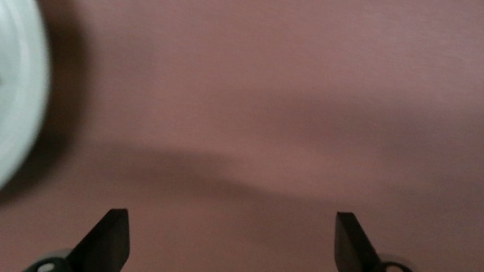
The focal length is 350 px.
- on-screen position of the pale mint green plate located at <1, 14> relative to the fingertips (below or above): Above
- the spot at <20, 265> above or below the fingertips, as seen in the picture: Below
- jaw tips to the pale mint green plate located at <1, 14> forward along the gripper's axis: 4.8 cm
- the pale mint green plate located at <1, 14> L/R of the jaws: Left
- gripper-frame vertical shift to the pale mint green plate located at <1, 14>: Up 10.6 cm
